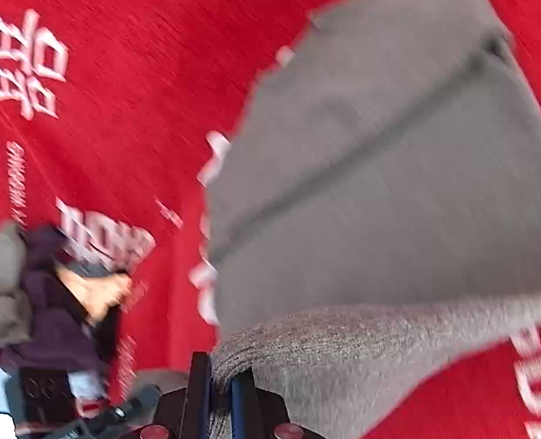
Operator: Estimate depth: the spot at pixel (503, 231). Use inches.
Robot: 6.9 inches
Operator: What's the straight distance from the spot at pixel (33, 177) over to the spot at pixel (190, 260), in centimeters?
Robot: 50.5 centimeters
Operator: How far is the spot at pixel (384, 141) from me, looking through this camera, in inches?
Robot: 10.4 inches
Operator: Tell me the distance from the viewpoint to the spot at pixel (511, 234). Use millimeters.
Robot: 170 millimeters
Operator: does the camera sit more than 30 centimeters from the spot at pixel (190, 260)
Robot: yep
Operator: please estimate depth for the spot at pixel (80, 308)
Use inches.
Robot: 39.0 inches
